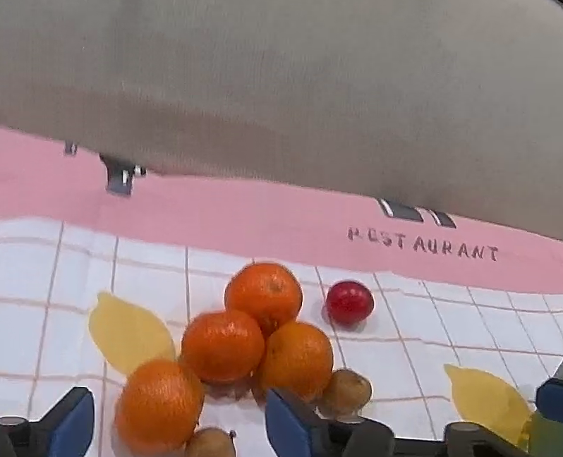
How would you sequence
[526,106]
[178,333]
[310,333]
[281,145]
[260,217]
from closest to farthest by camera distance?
[310,333] < [178,333] < [260,217] < [281,145] < [526,106]

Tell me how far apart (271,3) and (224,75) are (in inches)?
3.11

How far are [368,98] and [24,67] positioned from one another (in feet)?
1.026

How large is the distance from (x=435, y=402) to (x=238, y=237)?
0.606ft

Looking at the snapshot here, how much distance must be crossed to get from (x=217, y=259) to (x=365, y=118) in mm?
215

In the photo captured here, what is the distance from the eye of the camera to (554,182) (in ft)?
1.857

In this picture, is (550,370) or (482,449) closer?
(482,449)

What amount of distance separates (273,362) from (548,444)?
173 mm

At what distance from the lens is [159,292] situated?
324 millimetres

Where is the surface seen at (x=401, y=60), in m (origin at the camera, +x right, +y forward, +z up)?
(0.119, 0.480, 0.160)

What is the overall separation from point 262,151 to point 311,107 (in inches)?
2.41

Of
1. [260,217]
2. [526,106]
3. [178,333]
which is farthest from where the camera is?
[526,106]

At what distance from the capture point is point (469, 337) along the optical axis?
38.3 centimetres

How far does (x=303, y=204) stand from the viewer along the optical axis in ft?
1.505

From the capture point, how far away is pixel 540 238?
0.557m

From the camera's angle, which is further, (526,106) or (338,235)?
(526,106)

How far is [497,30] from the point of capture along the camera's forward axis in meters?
0.501

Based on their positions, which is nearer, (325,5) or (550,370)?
(550,370)

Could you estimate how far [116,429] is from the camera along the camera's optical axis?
0.775ft

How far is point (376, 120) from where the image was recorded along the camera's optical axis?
1.612 feet

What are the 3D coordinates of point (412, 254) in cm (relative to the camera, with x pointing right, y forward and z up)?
(11.4, 44.8, -2.1)

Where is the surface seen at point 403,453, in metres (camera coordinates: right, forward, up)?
(0.025, 0.095, -0.043)

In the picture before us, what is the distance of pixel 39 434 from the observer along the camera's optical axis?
0.094 m
